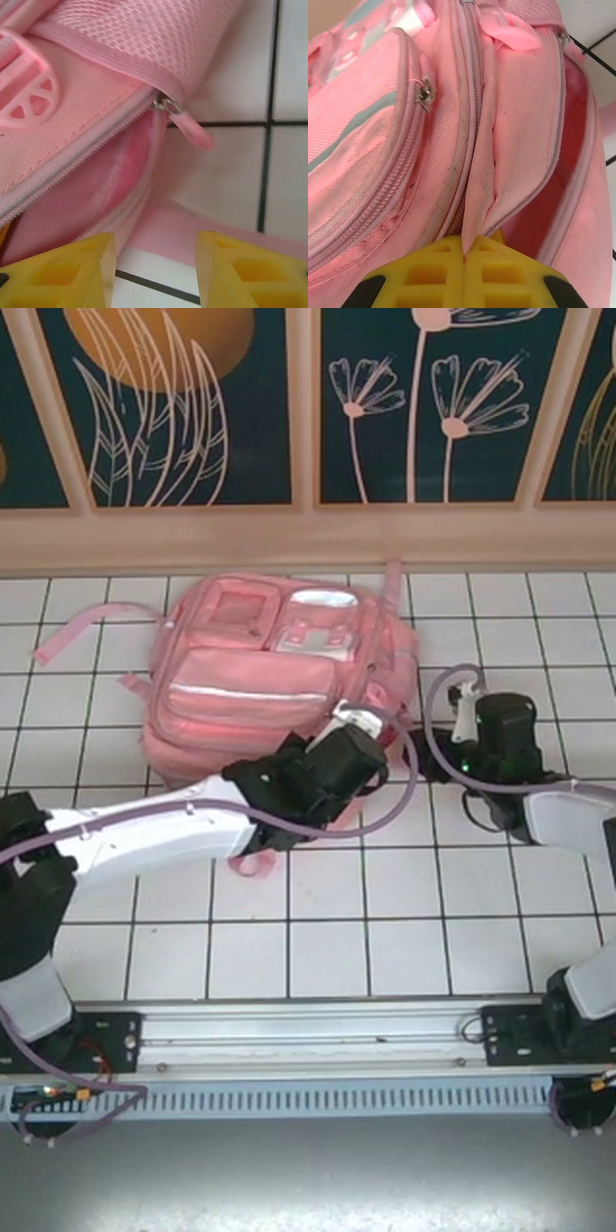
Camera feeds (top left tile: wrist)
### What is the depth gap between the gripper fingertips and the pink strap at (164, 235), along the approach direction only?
54 mm

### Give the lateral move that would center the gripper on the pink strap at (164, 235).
6 mm right

